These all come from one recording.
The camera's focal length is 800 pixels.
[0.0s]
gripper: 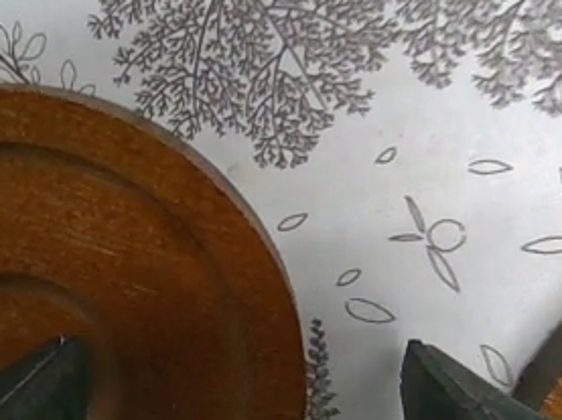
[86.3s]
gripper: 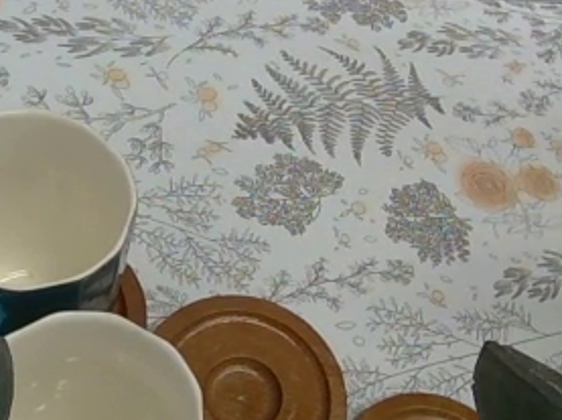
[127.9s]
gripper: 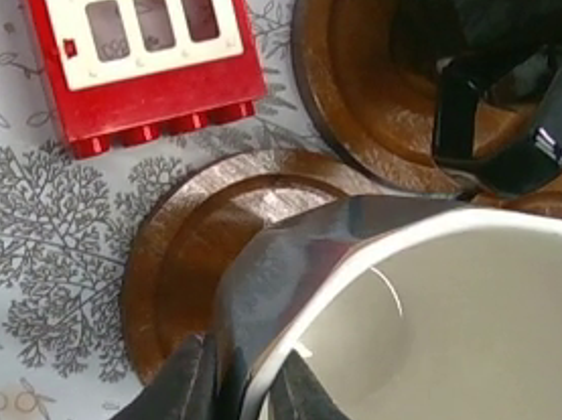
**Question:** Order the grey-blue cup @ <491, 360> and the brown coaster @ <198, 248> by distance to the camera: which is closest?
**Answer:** the grey-blue cup

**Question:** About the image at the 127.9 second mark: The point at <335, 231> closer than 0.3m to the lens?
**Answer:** yep

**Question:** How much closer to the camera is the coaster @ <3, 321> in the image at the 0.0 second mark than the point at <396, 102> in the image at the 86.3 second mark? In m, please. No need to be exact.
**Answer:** 0.41m

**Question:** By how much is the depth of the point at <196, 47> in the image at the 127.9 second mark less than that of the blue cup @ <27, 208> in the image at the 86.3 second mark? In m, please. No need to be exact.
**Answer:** 0.09m

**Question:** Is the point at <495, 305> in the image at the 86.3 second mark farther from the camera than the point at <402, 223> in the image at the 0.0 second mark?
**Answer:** yep

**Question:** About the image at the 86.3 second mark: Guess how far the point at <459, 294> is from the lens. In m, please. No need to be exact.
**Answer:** 0.48m

